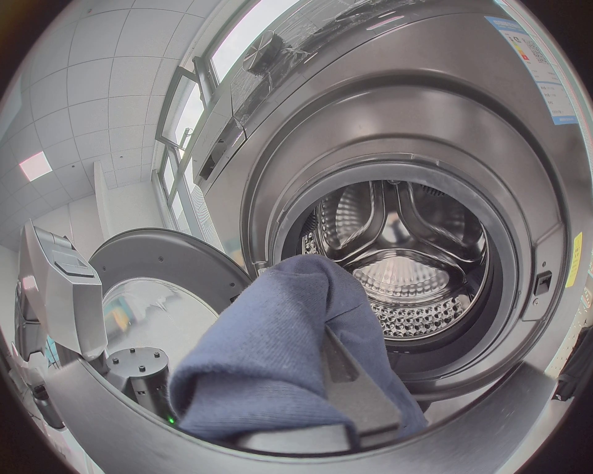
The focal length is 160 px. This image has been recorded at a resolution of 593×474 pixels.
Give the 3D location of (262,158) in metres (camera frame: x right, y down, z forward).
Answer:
(-0.044, -0.099, 0.189)

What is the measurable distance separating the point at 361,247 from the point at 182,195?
2.72 metres

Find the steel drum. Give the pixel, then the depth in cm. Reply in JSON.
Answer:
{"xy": [401, 272], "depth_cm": 40.4}

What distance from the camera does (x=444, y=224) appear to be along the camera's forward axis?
11.73 inches

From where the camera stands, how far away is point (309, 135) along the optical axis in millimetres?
147

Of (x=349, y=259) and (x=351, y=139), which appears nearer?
(x=351, y=139)

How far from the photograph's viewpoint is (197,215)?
2.14 metres

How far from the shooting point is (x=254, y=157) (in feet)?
0.64

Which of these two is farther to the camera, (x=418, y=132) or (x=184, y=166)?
(x=184, y=166)

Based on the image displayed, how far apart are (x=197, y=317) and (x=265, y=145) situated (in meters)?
0.27

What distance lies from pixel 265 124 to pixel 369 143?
0.393 feet

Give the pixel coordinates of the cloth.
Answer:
(271,351)

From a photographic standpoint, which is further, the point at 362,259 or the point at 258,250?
the point at 362,259

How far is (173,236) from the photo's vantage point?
22.8 centimetres

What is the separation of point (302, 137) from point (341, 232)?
371mm

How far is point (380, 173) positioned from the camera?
0.12 metres

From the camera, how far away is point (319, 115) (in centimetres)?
13.1

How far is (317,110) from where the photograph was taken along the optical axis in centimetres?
12.9

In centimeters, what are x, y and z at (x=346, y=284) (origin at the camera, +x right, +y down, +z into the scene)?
(3.1, 3.0, 9.6)
